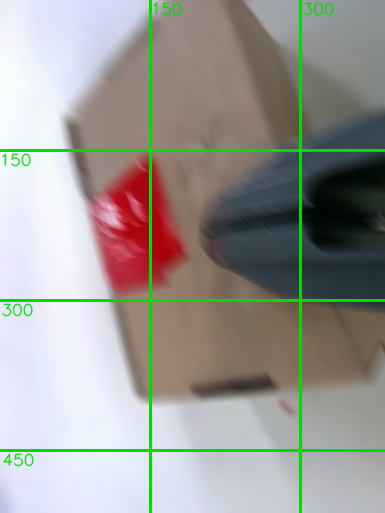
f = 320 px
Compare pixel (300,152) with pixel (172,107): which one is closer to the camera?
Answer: pixel (300,152)
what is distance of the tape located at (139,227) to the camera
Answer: 12.7 centimeters
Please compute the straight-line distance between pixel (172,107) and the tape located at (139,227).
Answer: 4.7 centimeters
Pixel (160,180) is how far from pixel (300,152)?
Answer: 6.9 centimeters
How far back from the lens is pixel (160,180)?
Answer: 12.0 centimeters
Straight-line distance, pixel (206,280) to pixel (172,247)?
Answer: 1.9 centimeters
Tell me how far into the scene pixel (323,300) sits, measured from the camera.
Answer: 6.0 centimeters
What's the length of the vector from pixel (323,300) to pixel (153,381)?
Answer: 8.9 centimeters
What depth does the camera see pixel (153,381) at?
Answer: 12.7 centimeters
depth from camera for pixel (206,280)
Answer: 11.0 centimeters
